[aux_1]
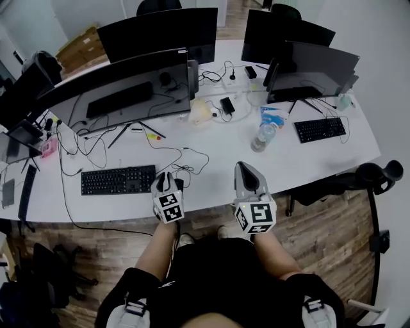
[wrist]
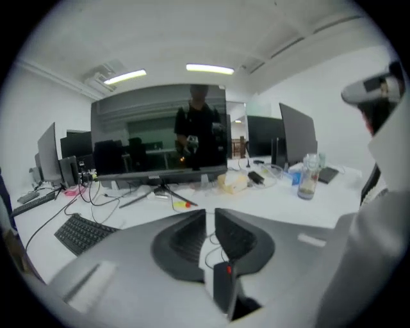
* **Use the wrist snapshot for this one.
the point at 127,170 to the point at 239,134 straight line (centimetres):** 349.7
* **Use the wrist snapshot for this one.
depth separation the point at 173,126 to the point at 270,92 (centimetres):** 171.7
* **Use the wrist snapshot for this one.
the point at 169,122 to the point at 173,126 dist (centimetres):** 1.8
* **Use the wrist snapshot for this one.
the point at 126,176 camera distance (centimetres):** 32.8
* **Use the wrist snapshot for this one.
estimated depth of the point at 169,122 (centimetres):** 31.9
